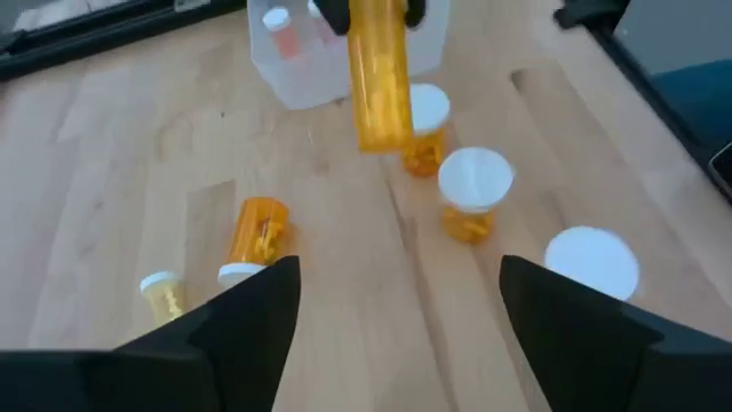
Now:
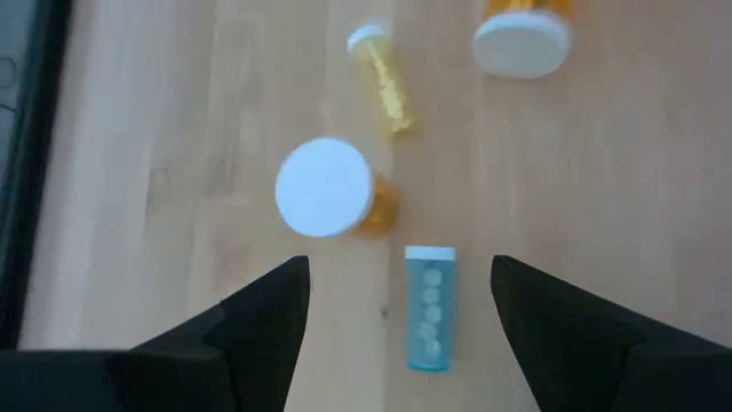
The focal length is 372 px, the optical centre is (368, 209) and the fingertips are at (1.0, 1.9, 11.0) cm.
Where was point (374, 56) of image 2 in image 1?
[166, 291]
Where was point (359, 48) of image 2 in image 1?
[150, 290]
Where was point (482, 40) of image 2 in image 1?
[223, 279]
